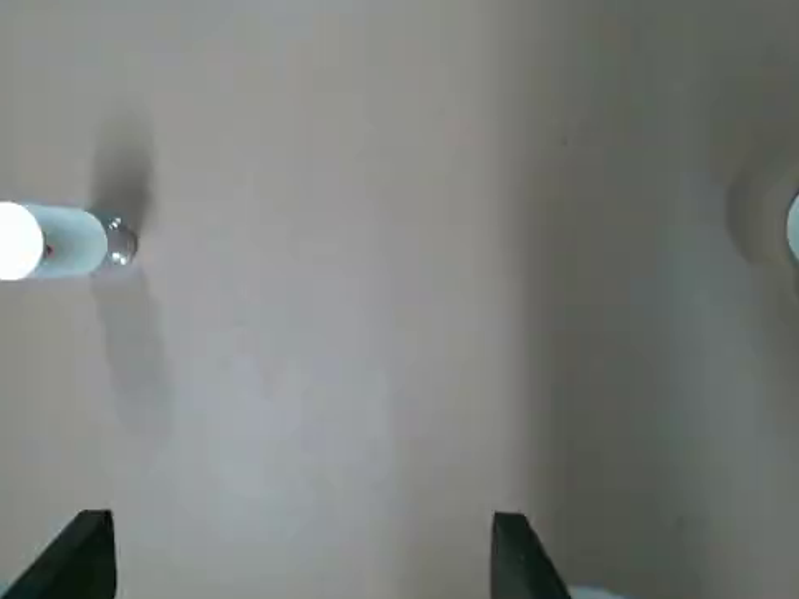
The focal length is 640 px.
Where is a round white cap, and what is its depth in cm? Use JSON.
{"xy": [5, 239], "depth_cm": 48.2}
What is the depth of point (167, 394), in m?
0.670
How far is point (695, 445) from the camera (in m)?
0.634
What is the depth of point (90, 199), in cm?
65.5
